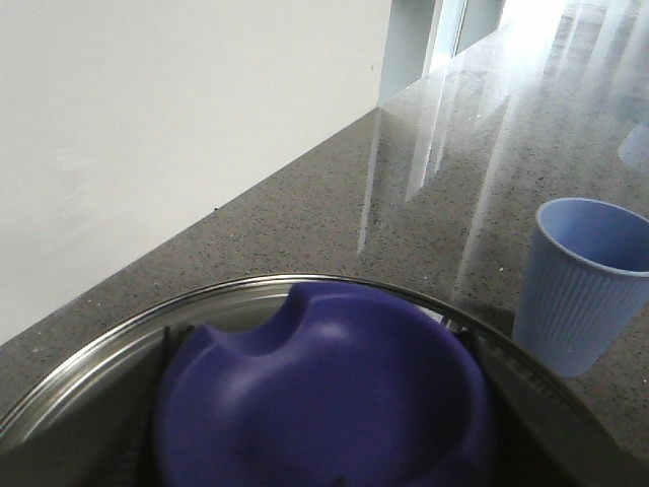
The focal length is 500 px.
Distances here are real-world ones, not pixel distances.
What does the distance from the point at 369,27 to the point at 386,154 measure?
6.48 inches

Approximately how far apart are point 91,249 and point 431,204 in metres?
0.332

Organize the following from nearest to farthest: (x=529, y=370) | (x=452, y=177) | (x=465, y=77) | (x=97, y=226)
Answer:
(x=529, y=370) < (x=97, y=226) < (x=452, y=177) < (x=465, y=77)

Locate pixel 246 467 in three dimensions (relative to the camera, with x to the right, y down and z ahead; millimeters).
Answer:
(-14, 43, 88)

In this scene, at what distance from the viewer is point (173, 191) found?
435mm

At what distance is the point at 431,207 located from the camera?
1.742 ft

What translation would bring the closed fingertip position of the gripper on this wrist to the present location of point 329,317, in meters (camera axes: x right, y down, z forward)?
(0.001, -0.012, -0.003)

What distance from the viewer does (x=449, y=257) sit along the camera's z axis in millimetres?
463

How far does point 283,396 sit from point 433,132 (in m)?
0.633

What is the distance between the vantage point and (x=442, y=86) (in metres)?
0.846

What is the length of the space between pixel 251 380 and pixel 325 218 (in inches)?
15.78

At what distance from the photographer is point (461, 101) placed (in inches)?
31.23

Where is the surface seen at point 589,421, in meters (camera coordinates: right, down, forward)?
(0.041, 0.031, 0.078)

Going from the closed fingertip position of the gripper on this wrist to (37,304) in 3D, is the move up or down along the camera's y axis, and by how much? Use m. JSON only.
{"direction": "down", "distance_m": 0.025}

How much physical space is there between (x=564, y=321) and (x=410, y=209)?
22.4cm

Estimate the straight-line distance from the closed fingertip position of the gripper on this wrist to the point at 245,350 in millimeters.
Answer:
21

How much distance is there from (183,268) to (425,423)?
35.0 cm

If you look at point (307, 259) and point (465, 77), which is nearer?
point (307, 259)

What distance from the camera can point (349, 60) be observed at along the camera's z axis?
62.6cm

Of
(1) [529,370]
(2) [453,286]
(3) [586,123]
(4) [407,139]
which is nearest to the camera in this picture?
(1) [529,370]

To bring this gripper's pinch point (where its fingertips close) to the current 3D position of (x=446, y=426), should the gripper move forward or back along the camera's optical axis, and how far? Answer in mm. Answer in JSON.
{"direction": "back", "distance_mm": 20}

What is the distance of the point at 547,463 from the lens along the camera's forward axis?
0.089 meters

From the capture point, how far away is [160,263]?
424 millimetres

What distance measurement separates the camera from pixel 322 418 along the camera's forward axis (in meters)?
0.097

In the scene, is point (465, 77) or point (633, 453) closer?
point (633, 453)

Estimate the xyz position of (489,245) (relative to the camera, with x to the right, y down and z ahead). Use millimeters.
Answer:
(158, 21, 483)

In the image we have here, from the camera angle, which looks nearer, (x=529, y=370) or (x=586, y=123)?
(x=529, y=370)
